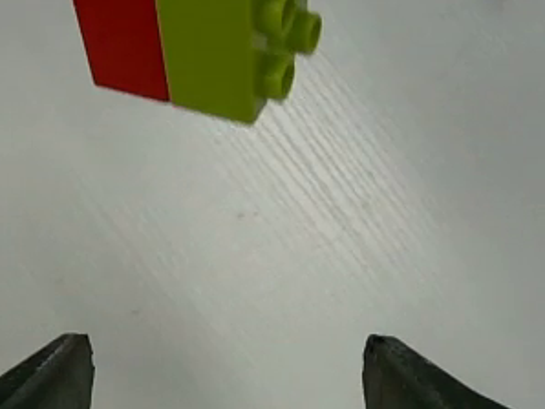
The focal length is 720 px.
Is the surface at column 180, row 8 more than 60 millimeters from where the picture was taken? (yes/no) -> yes
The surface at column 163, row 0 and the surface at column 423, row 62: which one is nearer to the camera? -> the surface at column 163, row 0
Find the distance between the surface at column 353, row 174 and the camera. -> 354 millimeters
